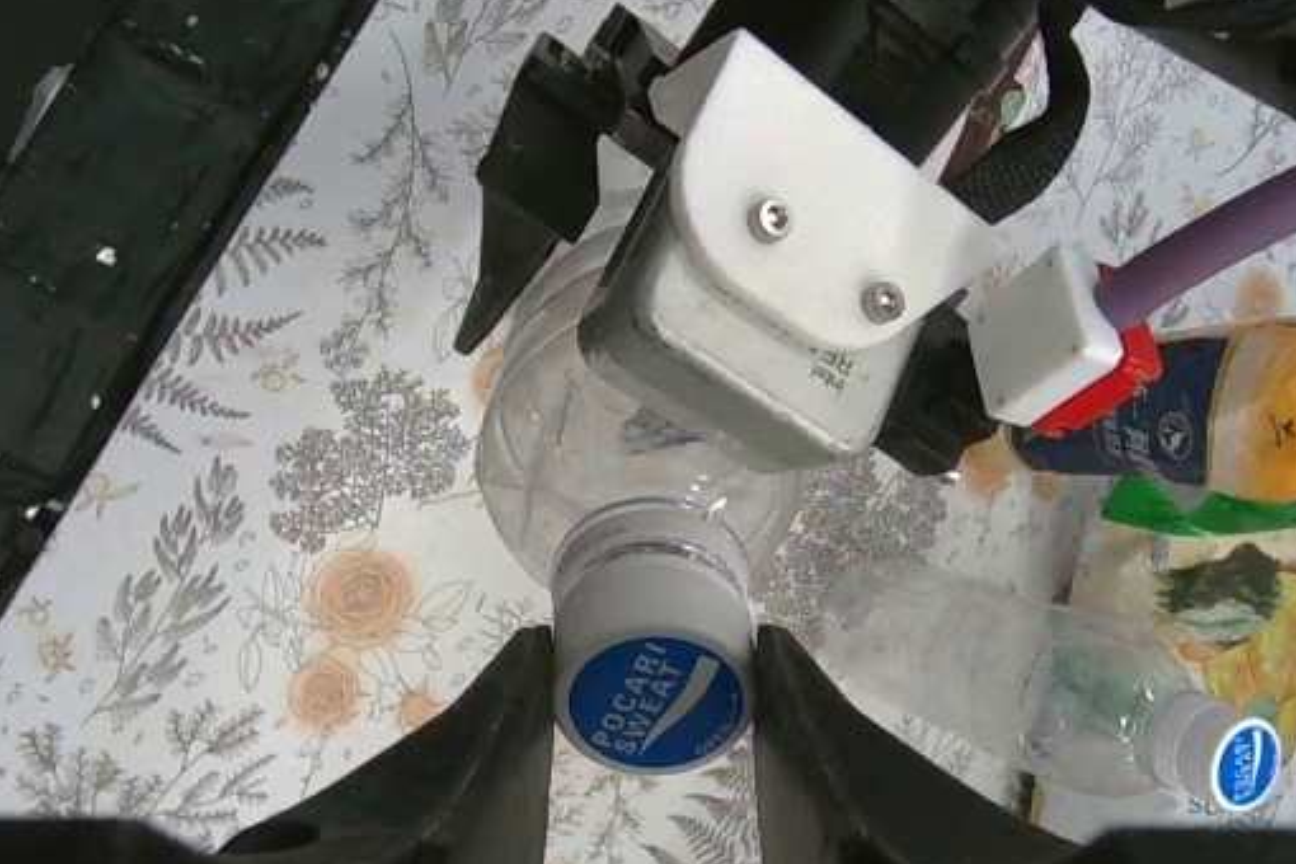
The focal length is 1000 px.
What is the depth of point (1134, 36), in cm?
50.4
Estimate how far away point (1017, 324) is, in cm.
13.4
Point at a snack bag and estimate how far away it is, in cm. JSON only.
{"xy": [1228, 575], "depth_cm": 43.8}
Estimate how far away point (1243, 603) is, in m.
0.442
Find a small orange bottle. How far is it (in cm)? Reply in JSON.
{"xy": [1279, 410], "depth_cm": 32.8}
